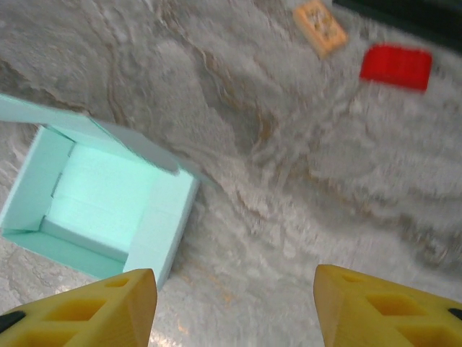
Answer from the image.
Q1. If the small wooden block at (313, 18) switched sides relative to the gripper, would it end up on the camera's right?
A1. no

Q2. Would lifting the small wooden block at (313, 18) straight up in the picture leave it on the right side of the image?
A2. yes

